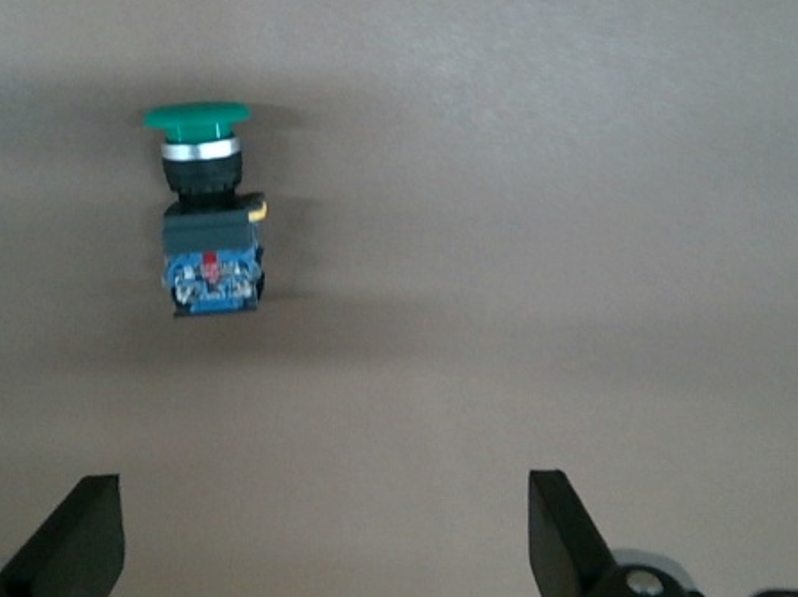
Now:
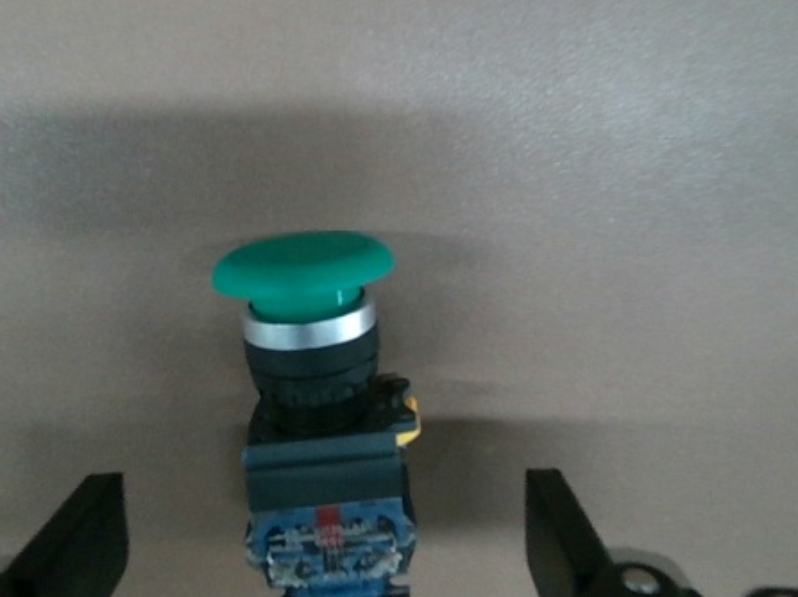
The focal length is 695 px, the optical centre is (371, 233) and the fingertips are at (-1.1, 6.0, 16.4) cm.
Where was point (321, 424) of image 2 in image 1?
[205, 204]
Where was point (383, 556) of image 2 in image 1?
[241, 284]
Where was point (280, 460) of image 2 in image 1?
[181, 225]
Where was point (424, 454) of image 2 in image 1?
[272, 245]
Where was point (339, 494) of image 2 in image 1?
[216, 245]
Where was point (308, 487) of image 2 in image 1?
[198, 240]
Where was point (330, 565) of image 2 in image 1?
[210, 288]
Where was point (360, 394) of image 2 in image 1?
[229, 189]
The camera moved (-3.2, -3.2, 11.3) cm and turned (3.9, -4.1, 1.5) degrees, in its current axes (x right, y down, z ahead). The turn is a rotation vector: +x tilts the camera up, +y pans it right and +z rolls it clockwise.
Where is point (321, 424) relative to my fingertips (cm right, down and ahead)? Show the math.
Same point in image 1: (205, 204)
Lens distortion: small
With the camera's turn undone = (205, 204) rotated by (-3.9, 4.1, -1.5) degrees = (257, 255)
Parallax in y = 255 - 424 = -169 px
Pixels from centre = 255 - 233 = 22 px
Depth = (focal length * move down - pixels from centre * move ahead) / parallax = (695 * (-3.2) - 22 * 11.3) / (-169) = (-2224 - 248.6) / (-169) = -2472.6 / (-169) = 14.6 cm
Right of the camera = (x - centre x) * depth / focal length = (321 - 371) * 14.6 / 695 = -1.1 cm
Down from the camera = (y - centre y) * depth / focal length = (424 - 233) * 14.6 / 695 = 4.0 cm
From the fingertips = (right, down, depth) - fingertips = (-1.1, 4.0, 14.6) - (-1.1, 6.0, 16.4) = (0.0, -2.0, -1.8) cm
Between the fingers? no
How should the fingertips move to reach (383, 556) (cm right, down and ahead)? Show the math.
Same point in image 1: (241, 284)
Lens distortion: small
With the camera's turn undone = (241, 284) rotated by (-3.9, 4.1, -1.5) degrees = (293, 334)
Parallax in y = 334 - 556 = -222 px
Pixels from centre = 334 - 233 = 101 px
Depth = (focal length * move down - pixels from centre * move ahead) / parallax = (695 * (-3.2) - 101 * 11.3) / (-222) = (-2224 - 1141.3) / (-222) = -3365.3 / (-222) = 15.2 cm
Right of the camera = (x - centre x) * depth / focal length = (383 - 371) * 15.2 / 695 = 0.3 cm
Down from the camera = (y - centre y) * depth / focal length = (556 - 233) * 15.2 / 695 = 7.1 cm
From the fingertips = (right, down, depth) - fingertips = (0.3, 7.1, 15.2) - (-1.1, 6.0, 16.4) = (1.4, 1.1, -1.2) cm
Between the fingers? yes
